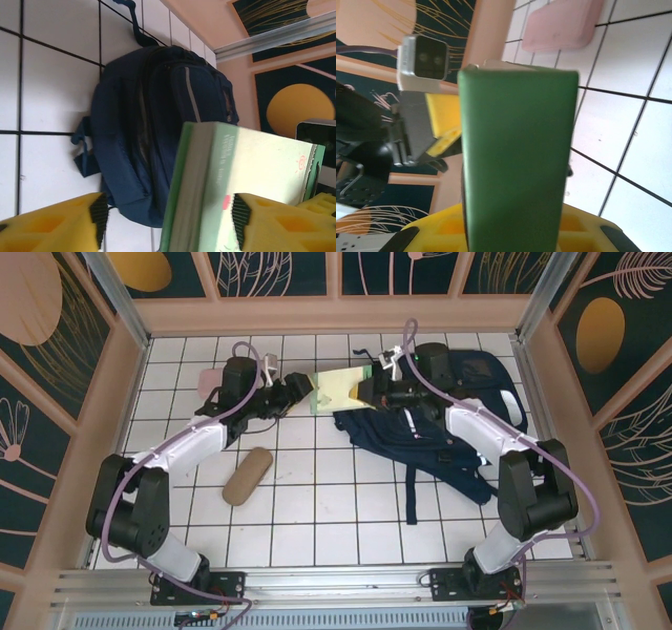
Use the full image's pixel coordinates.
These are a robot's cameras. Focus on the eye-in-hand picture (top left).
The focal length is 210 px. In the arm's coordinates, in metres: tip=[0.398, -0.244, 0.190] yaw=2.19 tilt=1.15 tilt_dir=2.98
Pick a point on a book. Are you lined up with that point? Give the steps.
Book: at (251, 168)
Where the gripper would land, going straight down: (6, 190)
Offset right in the picture ≈ 0.040 m
Offset up in the picture ≈ 0.017 m
Picture right, in the arm's axes = (cos(yaw), sin(yaw)) = (cos(2.19), sin(2.19)) = (-0.580, 0.814)
Picture up, in the arm's axes = (-sin(yaw), cos(yaw)) = (-0.814, -0.580)
Move = offset right × picture right + offset up × picture up = 0.040 × (-0.580, 0.814) + 0.017 × (-0.814, -0.580) = (-0.037, 0.023) m
Goal = tip + move = (0.398, -0.244) + (-0.037, 0.023) = (0.361, -0.221) m
Length of the move = √((-0.037)² + 0.023²) = 0.044 m
Lined up (within 0.02 m)? 0.044 ≥ 0.02, so no
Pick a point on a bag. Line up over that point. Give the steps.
Bag: at (152, 115)
Where the gripper would land, going straight down: (6, 190)
Offset right in the picture ≈ 0.113 m
Offset up in the picture ≈ 0.089 m
Picture right, in the arm's axes = (cos(yaw), sin(yaw)) = (cos(2.19), sin(2.19)) = (-0.580, 0.814)
Picture up, in the arm's axes = (-sin(yaw), cos(yaw)) = (-0.814, -0.580)
Move = offset right × picture right + offset up × picture up = 0.113 × (-0.580, 0.814) + 0.089 × (-0.814, -0.580) = (-0.138, 0.040) m
Goal = tip + move = (0.398, -0.244) + (-0.138, 0.040) = (0.260, -0.204) m
Length of the move = √((-0.138)² + 0.040²) = 0.144 m
Already lined up (within 0.02 m)? 0.144 ≥ 0.02, so no
